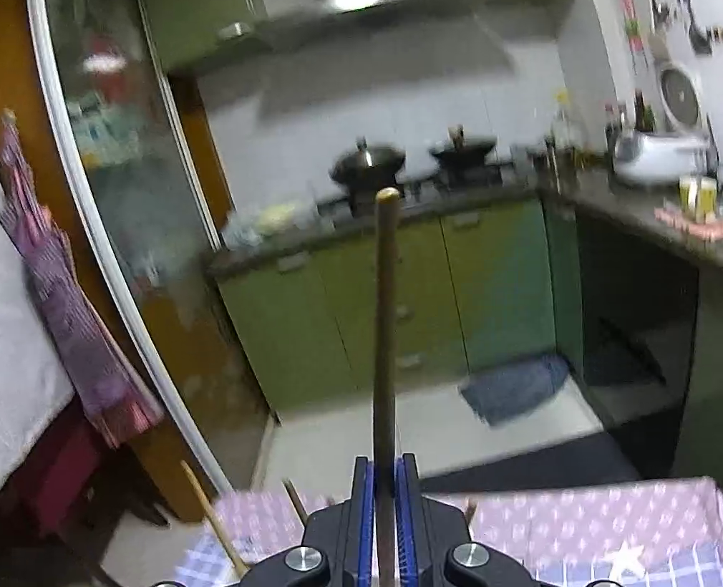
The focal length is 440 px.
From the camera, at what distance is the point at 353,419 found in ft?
6.08

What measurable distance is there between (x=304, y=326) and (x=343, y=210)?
1.711 feet

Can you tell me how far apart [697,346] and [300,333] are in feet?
4.61

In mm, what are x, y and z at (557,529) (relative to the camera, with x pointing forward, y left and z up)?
(359, -196, -227)

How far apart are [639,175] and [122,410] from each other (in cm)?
175.7

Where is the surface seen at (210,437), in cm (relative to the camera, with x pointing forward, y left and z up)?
(134.0, 50.6, -45.9)

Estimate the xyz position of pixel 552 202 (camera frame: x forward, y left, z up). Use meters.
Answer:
(1.453, -0.671, 0.346)

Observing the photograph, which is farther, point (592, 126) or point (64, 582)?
point (592, 126)

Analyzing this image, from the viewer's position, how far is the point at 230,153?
2019mm

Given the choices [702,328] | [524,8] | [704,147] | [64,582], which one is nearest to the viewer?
[702,328]

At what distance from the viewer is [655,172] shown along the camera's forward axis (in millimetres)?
1096

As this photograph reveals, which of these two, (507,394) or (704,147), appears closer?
(704,147)

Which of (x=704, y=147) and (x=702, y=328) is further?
(x=704, y=147)

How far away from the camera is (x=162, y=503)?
1510 mm

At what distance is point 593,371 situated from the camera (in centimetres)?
144.0

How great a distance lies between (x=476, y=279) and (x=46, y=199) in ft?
4.99

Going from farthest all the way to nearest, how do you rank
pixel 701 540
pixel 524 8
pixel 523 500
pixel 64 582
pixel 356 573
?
pixel 524 8 > pixel 64 582 > pixel 523 500 > pixel 701 540 > pixel 356 573

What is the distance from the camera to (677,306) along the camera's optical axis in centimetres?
81.4

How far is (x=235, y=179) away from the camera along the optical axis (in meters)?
2.06

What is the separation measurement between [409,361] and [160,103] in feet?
4.97

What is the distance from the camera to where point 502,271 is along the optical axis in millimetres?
1672

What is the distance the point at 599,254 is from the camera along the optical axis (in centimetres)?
119.1

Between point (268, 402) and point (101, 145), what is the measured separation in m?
1.29
